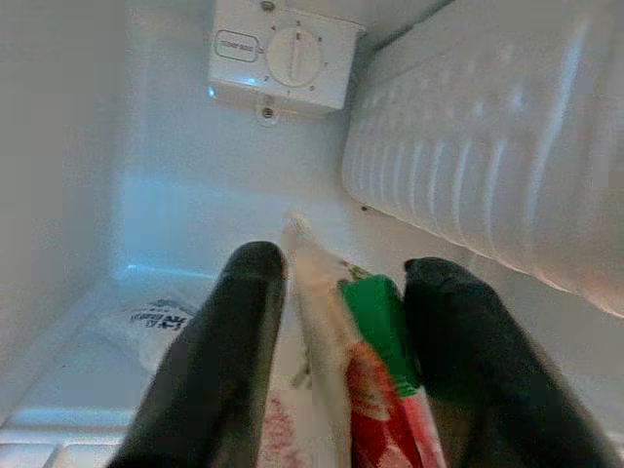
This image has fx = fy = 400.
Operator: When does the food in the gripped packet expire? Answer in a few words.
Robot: Can't tell from the photo.
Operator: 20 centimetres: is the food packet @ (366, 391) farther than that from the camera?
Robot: No.
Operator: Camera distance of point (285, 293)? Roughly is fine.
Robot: 8 centimetres.
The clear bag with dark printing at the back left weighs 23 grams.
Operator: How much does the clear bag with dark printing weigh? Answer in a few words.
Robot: 23 grams
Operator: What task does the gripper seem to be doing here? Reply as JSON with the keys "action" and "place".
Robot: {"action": "gripping a packet to put it in or take it out", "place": "inside a fridge or freezer"}
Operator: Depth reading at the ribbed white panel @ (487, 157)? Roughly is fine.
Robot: 12 centimetres.
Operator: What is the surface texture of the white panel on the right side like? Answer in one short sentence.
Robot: It is moulded with a row of raised ribs.
